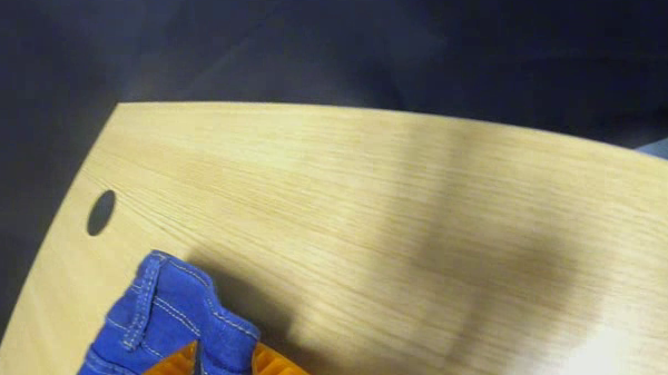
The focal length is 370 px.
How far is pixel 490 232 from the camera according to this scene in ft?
0.463

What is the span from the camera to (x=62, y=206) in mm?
360

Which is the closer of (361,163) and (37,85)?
(361,163)

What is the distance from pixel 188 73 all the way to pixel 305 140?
0.283m

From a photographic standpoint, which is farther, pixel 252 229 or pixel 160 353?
pixel 252 229

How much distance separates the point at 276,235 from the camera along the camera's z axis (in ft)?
0.625

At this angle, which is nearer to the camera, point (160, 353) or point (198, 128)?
point (160, 353)

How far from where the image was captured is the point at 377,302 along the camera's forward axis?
0.477 feet

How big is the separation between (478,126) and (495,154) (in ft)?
0.068

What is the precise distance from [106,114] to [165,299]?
37.1 centimetres

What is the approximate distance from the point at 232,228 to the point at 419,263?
119mm

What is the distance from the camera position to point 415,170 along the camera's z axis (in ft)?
0.564

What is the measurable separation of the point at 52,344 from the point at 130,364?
8.28 inches

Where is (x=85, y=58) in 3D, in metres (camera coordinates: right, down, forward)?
(-0.296, -0.194, 0.339)

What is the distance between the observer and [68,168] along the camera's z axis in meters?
0.365

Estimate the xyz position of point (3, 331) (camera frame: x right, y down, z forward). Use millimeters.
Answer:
(-428, 233, 289)

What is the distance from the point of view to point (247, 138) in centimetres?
25.0

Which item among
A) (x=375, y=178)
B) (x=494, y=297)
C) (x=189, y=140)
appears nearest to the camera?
(x=494, y=297)

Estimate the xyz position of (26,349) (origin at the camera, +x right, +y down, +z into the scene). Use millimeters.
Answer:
(-332, 221, 252)

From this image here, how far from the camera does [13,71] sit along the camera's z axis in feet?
0.857

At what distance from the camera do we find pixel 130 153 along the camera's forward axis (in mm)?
330

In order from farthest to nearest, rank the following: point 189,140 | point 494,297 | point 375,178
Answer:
point 189,140 → point 375,178 → point 494,297

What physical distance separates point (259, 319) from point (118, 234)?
191 millimetres
